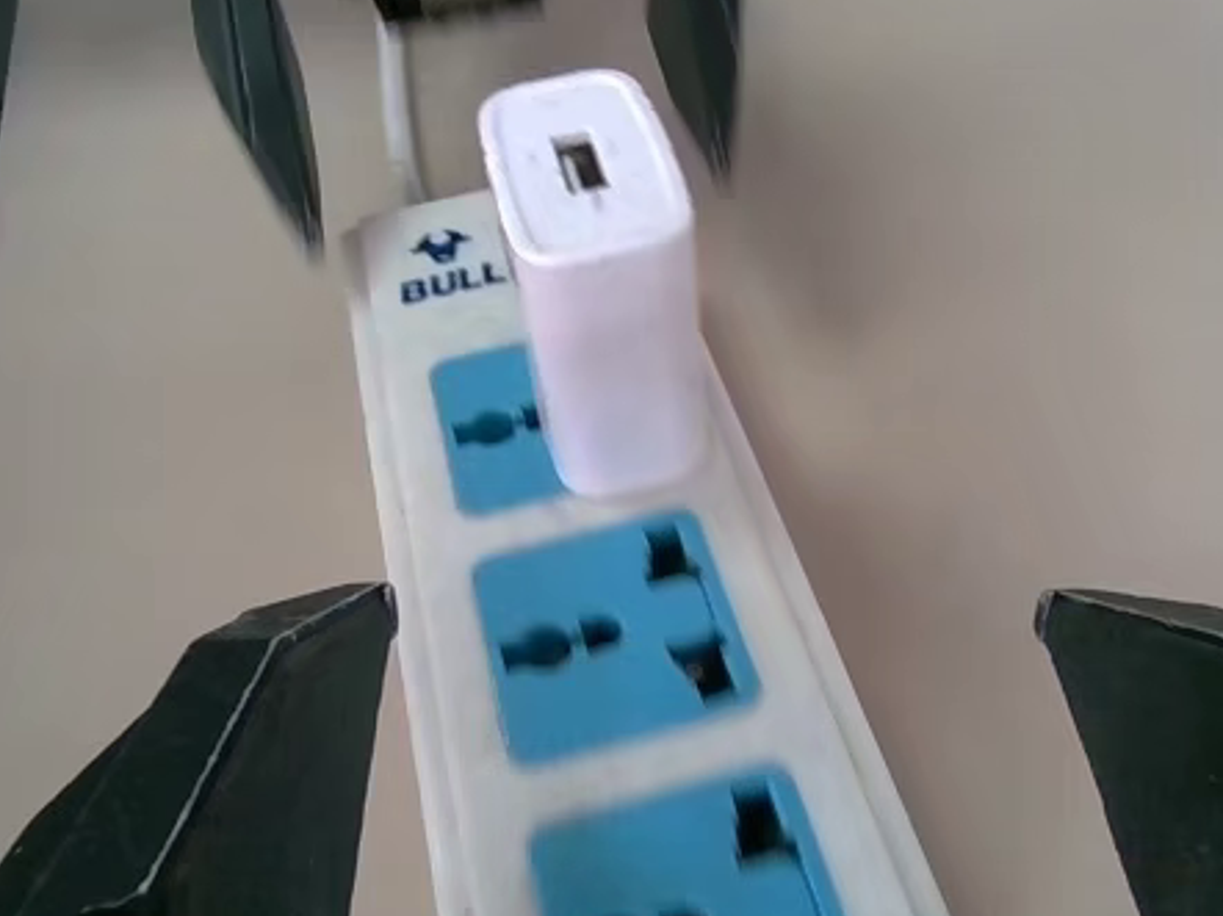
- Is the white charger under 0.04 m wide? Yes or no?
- yes
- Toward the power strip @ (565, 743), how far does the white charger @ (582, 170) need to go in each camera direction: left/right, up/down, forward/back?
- left by 0.002 m, down by 0.072 m, forward by 0.001 m
